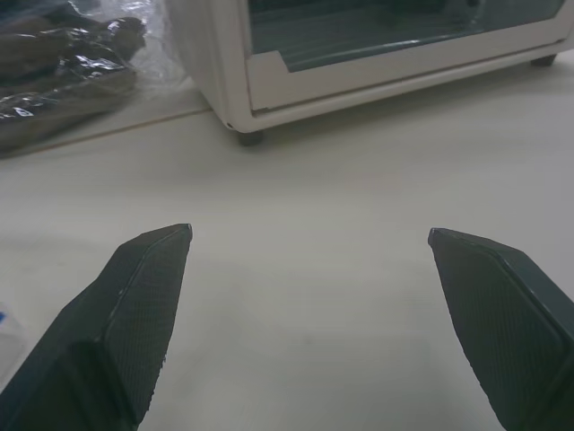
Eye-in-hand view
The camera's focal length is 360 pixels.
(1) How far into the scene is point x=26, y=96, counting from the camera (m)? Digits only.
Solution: 0.231
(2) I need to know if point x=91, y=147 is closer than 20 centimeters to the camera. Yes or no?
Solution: No
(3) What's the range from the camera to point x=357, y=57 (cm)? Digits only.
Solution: 20.1
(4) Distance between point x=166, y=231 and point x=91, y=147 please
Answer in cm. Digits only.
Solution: 19.6
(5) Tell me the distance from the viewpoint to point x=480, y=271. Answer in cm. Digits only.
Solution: 7.7
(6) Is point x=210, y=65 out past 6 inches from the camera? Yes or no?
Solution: Yes
